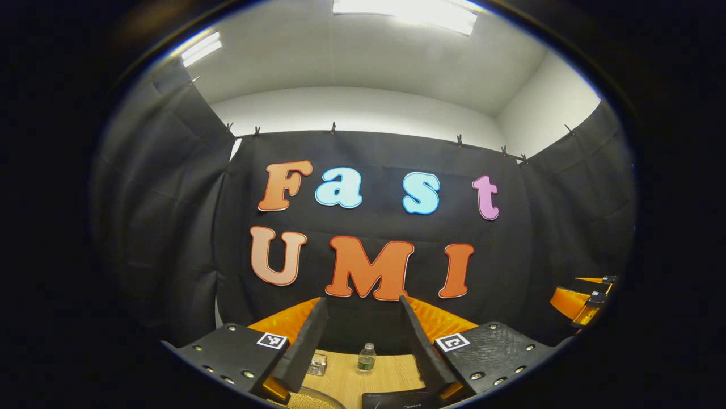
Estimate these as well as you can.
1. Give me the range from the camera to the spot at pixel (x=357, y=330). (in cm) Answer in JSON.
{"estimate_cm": 60.9}
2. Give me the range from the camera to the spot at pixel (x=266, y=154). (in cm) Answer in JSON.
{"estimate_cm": 84.0}
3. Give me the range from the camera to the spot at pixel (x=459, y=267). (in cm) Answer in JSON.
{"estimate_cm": 64.8}
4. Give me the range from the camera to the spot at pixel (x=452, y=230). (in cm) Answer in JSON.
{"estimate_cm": 70.6}
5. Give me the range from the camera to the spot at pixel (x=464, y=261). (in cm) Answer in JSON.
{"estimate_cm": 64.9}
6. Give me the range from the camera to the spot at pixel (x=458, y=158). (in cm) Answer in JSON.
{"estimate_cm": 83.4}
